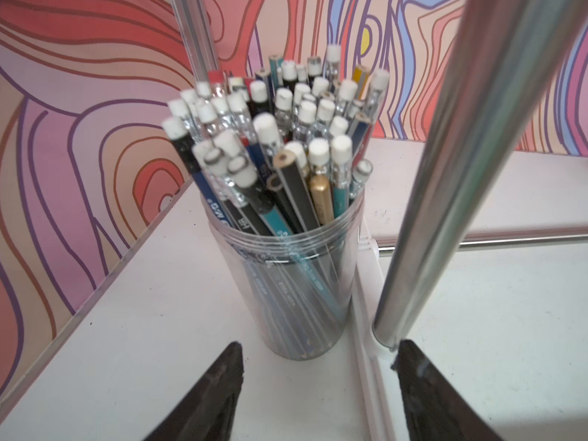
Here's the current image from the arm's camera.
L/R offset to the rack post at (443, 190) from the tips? right 3.8cm
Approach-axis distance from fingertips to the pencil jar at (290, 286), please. 3.8cm
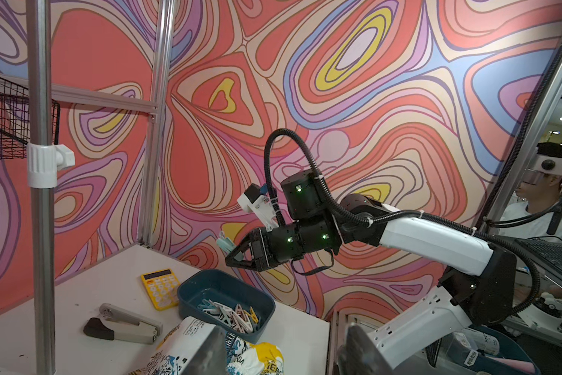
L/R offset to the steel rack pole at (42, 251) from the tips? left 33.1cm
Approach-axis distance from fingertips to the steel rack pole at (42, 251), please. 21.4cm
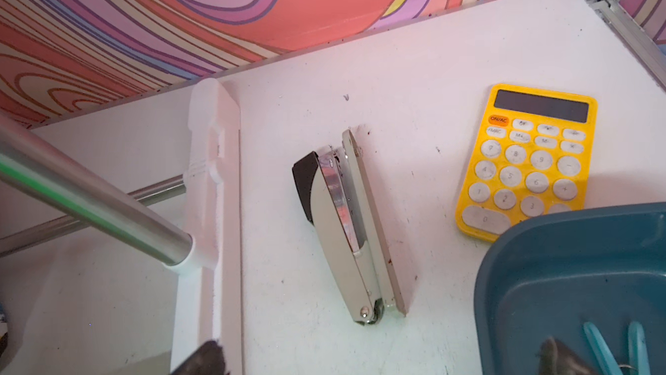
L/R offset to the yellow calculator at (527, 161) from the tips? right 11.8cm
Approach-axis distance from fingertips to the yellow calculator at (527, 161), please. 18.3cm
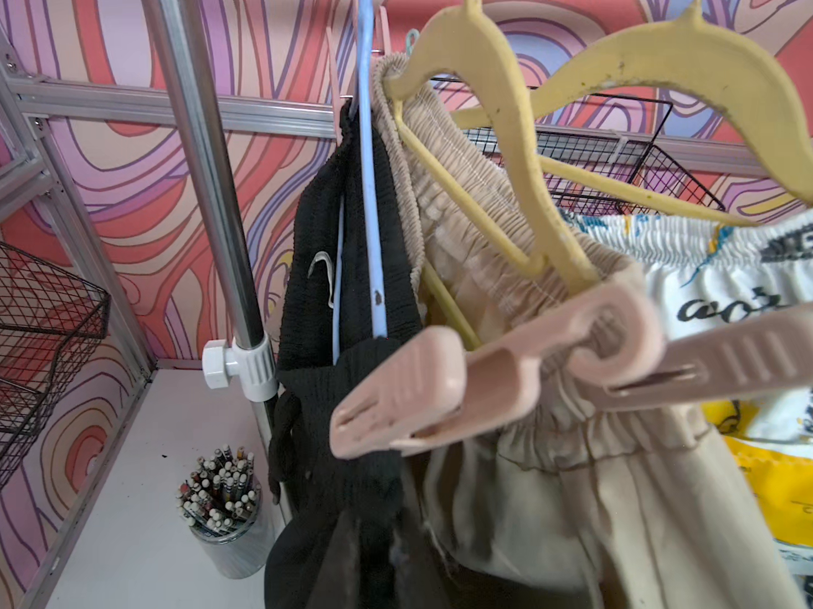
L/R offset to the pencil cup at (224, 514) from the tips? left 16.1cm
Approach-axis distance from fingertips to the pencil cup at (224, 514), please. 20.9cm
